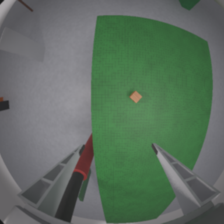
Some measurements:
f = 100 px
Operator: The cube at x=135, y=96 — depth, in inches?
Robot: The depth is 12.5 in.
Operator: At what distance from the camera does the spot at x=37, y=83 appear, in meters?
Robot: Around 1.249 m.
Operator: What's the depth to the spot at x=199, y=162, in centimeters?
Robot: I'd say 145.3 cm.
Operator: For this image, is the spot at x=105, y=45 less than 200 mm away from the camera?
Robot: no
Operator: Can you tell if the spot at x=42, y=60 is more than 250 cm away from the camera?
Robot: no
